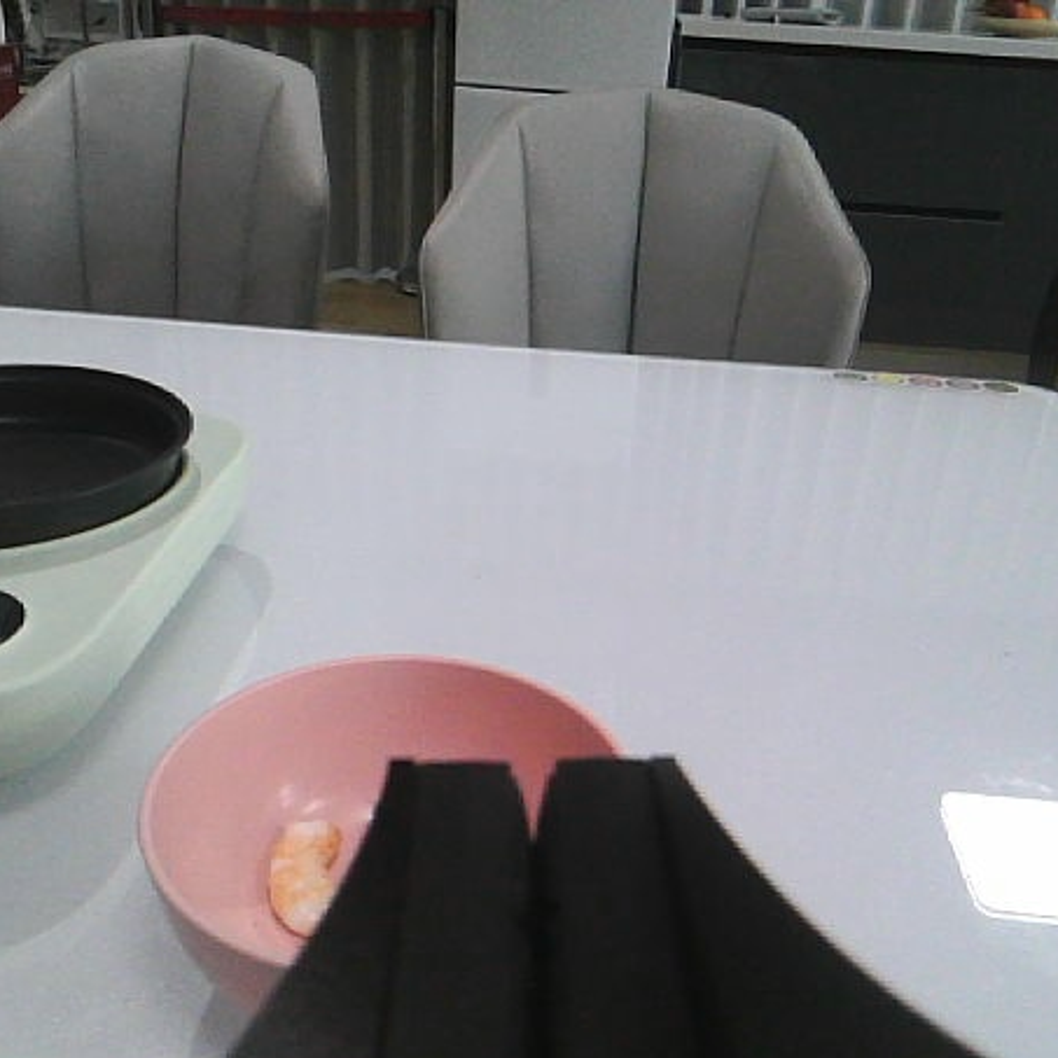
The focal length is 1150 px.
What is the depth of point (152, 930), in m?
0.349
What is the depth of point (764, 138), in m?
1.316
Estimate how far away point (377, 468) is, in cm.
68.6
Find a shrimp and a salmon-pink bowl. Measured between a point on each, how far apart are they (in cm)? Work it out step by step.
Shrimp: at (304, 872), depth ≈ 34.6 cm
Salmon-pink bowl: at (241, 783), depth ≈ 34.7 cm
Offset across the image ≈ 3.3 cm
Depth offset = 34.7 − 34.6 = 0.1 cm
Distance = √(offset across the image² + depth offset²) = √(3.3² + 0.1²) = 3.3 cm
